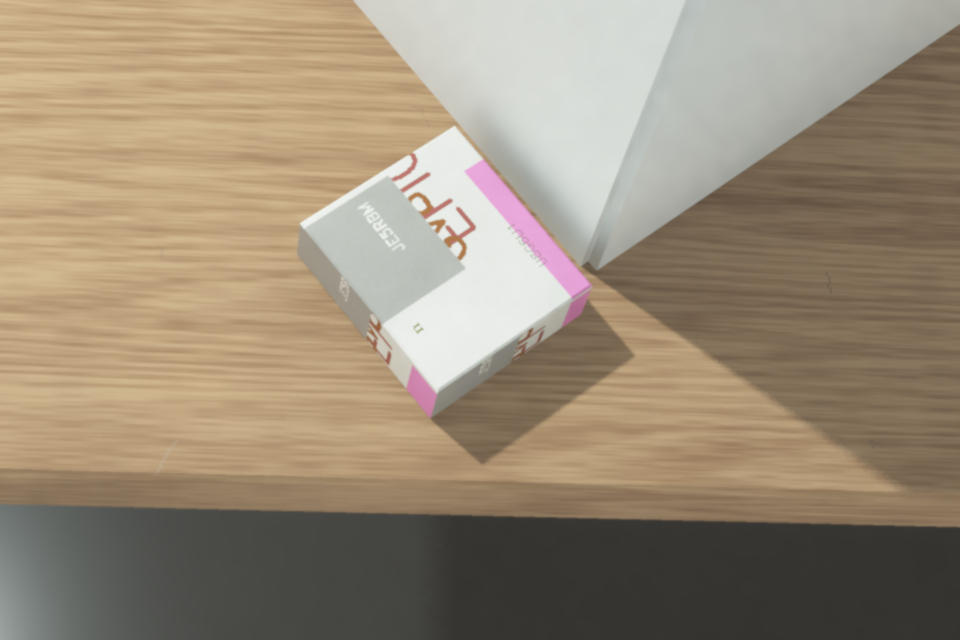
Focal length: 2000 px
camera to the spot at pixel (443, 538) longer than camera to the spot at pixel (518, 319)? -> yep
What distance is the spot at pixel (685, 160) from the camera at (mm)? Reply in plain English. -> Around 646 mm.
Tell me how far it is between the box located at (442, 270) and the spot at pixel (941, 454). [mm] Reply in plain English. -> My estimate is 179 mm.
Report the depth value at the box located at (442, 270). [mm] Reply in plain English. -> It's 649 mm away.
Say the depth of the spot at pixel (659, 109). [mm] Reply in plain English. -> About 587 mm from the camera.
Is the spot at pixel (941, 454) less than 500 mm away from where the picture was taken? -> nope
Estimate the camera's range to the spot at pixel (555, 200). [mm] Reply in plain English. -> 670 mm.
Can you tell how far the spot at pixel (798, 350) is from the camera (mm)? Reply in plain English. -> Maybe 680 mm.
